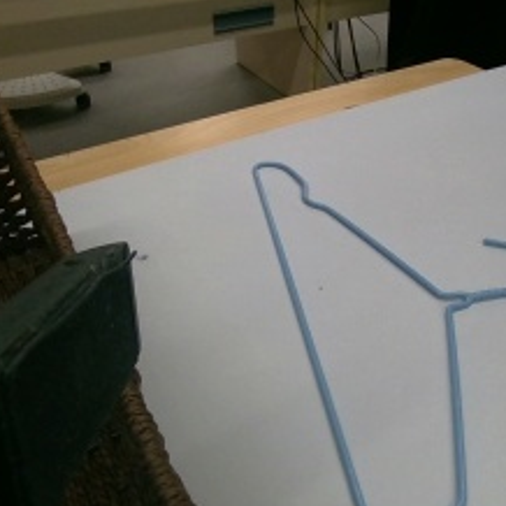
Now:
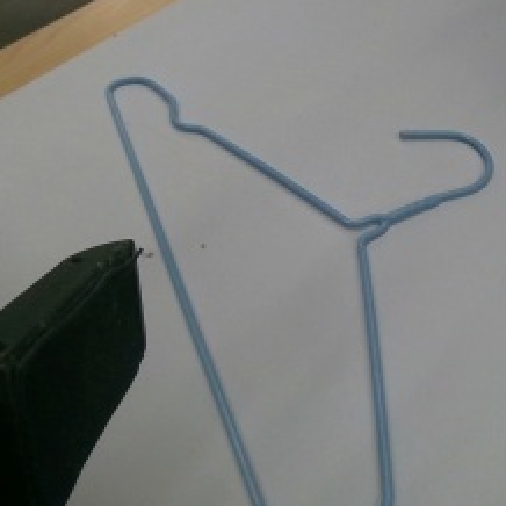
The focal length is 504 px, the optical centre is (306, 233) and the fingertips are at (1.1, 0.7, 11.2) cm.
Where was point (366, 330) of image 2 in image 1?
[450, 373]
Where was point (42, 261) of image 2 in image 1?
[195, 277]
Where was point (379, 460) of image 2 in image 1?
[456, 470]
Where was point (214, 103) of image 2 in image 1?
[336, 192]
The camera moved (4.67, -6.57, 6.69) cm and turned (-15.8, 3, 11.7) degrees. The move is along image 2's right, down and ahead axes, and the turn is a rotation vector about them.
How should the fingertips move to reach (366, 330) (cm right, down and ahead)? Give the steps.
In image 1: (450, 373)
Lens distortion: small
Without the rotation = (450, 373) rotated by (15.8, -3, -11.7) degrees = (429, 203)
Shift in y = 203 - 330 = -127 px
Pixels from centre = 203 - 233 = -30 px
Depth = (focal length × move down - pixels from centre × move ahead) / shift = (504 × (-6.57) - (-30) × 6.69) / (-127) = (-3311.28 - (-200.7)) / (-127) = -3110.58 / (-127) = 24.5 cm
Right of the camera = (x - centre x) × depth / focal length = (366 - 306) × 24.5 / 504 = 2.9 cm
Down from the camera = (y - centre y) × depth / focal length = (330 - 233) × 24.5 / 504 = 4.7 cm
From the fingertips = (right, down, depth) - fingertips = (2.9, 4.7, 24.5) - (1.1, 0.7, 11.2) = (1.8, 4.0, 13.3) cm
If I closed now, would that point be between the fingertips? no
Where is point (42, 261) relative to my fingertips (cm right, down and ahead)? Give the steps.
In image 1: (195, 277)
Lens distortion: small
Without the rotation = (195, 277) rotated by (15.8, -3, -11.7) degrees = (163, 162)
Shift in x = 163 - 42 = 121 px
Pixels from centre = 163 - 306 = -143 px
Depth = (focal length × move right - pixels from centre × move ahead) / shift = (504 × 4.67 - (-143) × 6.69) / 121 = (2353.68 - (-956.67)) / 121 = 3310.35 / 121 = 27.4 cm
Right of the camera = (x - centre x) × depth / focal length = (42 - 306) × 27.4 / 504 = -14.4 cm
Down from the camera = (y - centre y) × depth / focal length = (261 - 233) × 27.4 / 504 = 1.5 cm
From the fingertips = (right, down, depth) - fingertips = (-14.4, 1.5, 27.4) - (1.1, 0.7, 11.2) = (-15.5, 0.8, 16.2) cm
If I closed now, would that point be between the fingertips? no
